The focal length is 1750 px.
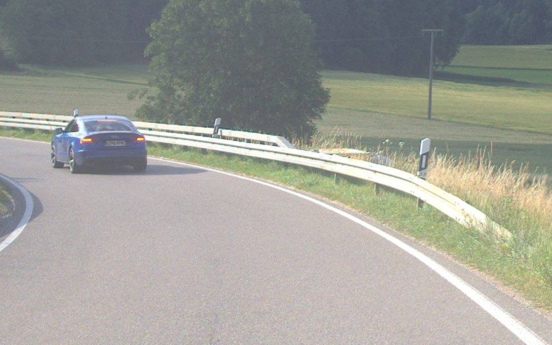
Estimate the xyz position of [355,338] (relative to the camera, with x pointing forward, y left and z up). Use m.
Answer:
(12.46, -0.57, -1.17)

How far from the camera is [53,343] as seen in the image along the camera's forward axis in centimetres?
1234

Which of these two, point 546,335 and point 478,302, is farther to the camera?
point 478,302

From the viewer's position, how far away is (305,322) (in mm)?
13342

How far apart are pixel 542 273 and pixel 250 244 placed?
5956mm

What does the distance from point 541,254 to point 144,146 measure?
82.7 ft

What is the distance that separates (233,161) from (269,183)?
869 cm

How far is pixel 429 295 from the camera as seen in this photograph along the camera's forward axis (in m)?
15.2

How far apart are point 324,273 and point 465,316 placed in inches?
158

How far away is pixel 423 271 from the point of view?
57.6 feet

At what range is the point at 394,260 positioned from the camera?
18689mm

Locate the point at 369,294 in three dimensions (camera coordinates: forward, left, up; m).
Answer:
(15.49, -0.83, -1.07)

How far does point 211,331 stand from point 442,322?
1.75 meters

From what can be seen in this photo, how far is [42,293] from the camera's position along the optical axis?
1609cm

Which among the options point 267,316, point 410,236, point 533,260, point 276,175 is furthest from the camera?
point 276,175

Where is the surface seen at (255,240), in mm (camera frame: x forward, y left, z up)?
(22020, 254, -855)

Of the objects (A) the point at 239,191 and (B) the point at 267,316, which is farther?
(A) the point at 239,191

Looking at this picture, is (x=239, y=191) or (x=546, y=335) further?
(x=239, y=191)

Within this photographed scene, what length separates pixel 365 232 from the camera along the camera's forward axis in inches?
905

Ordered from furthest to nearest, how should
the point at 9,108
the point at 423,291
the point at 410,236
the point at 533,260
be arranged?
the point at 9,108
the point at 410,236
the point at 533,260
the point at 423,291

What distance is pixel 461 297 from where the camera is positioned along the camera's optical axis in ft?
49.1

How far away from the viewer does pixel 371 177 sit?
3327cm

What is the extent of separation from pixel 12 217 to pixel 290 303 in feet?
42.5
